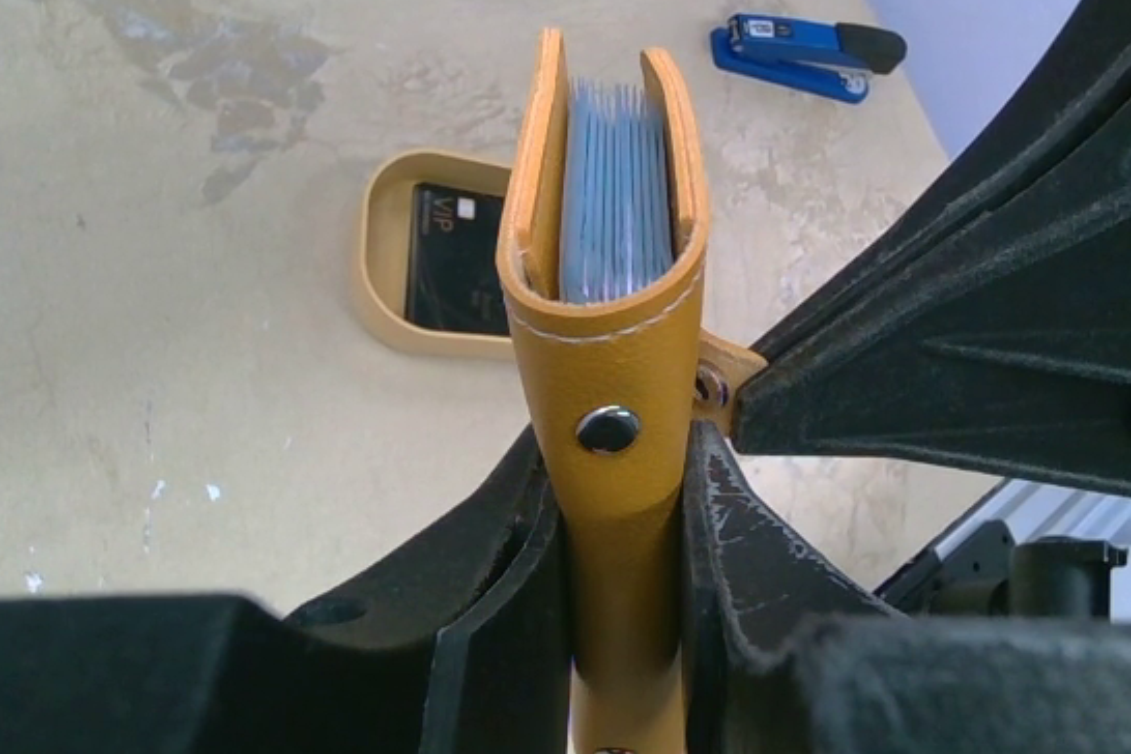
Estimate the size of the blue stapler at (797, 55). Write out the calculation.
Physical size: about 14.8 cm
Opposite edges: (711, 43), (894, 69)
Size in pixels = sqrt((894 - 711)^2 + (69 - 43)^2) = 185 px
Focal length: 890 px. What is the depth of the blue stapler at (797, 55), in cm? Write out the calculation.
Depth = focal length * physical size / size in pixels = 890 * 14.8 / 185 = 71.2 cm
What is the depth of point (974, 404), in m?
0.158
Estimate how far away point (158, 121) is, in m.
0.434
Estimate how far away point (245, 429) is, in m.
0.411
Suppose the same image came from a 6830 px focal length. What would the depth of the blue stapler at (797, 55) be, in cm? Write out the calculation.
Depth = focal length * physical size / size in pixels = 6830 * 14.8 / 185 = 546.4 cm
